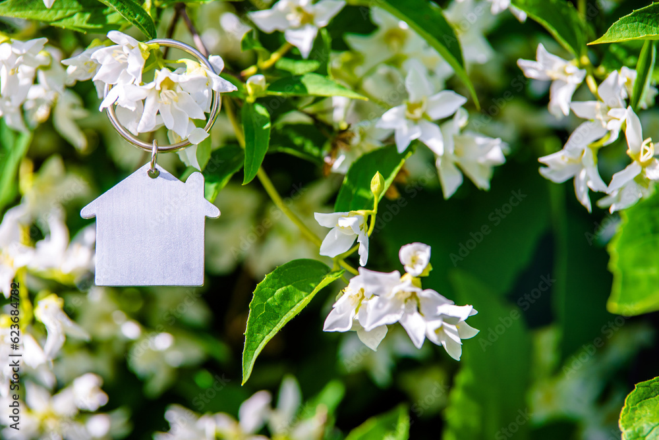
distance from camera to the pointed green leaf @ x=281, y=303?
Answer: Approximately 219mm.
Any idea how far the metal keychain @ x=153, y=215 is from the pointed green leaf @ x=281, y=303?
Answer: I'd say 44mm.
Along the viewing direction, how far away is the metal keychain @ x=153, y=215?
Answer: It's about 219mm away.
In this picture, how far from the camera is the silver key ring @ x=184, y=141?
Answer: The camera is 226mm from the silver key ring @ x=184, y=141.
